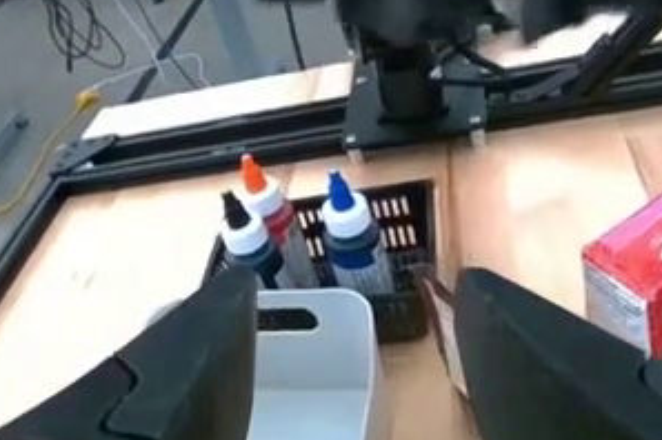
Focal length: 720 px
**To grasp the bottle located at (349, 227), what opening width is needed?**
Around 34 mm

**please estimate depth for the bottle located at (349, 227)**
Around 426 mm

